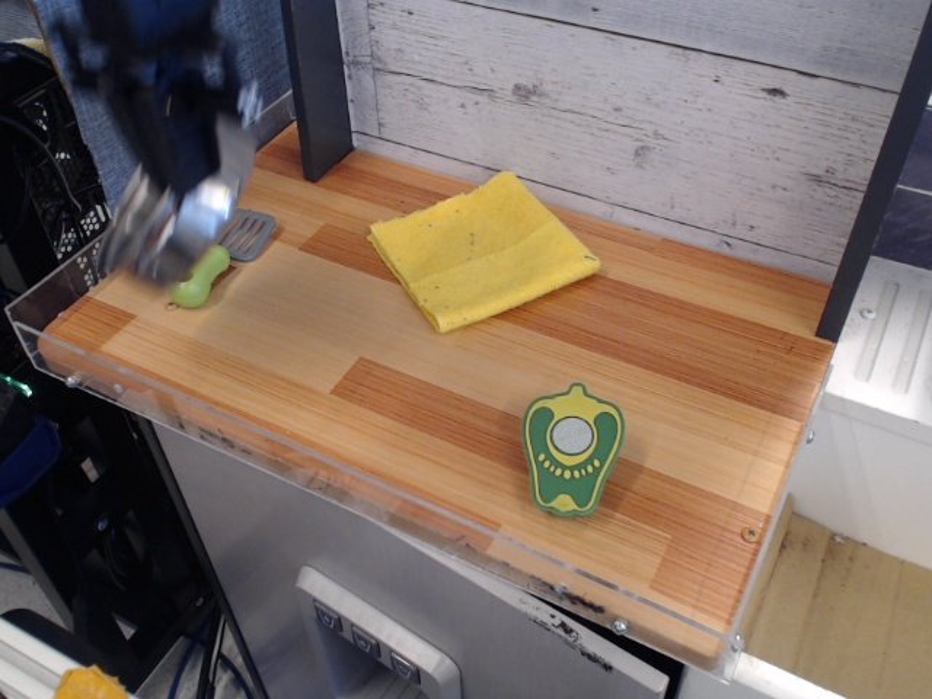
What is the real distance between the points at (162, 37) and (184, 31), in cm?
0.8
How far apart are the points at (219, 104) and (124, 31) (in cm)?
4.2
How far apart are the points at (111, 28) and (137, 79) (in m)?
0.025
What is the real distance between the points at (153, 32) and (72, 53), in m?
0.060
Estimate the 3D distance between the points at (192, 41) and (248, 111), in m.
0.031
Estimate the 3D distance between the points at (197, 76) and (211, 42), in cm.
2.9
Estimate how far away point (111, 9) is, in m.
0.326
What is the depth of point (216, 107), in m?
0.340
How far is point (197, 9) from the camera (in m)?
0.349
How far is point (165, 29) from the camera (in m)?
0.339
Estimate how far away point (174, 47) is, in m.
0.326
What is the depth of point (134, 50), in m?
0.334
